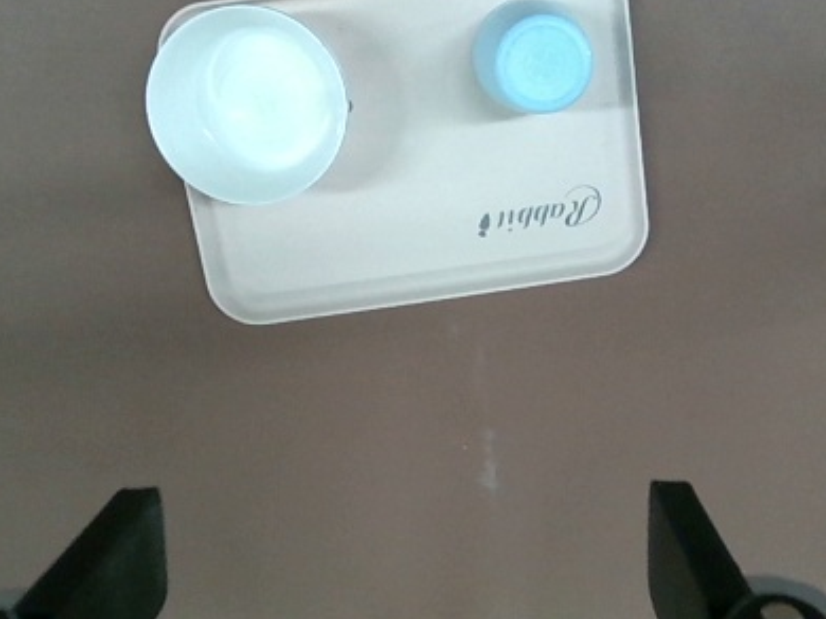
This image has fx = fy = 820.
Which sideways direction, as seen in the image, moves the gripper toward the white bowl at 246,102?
Left
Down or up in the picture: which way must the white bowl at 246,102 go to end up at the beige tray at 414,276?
Down
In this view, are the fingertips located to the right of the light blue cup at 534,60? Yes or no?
No
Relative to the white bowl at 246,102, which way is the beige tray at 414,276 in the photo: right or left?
Right
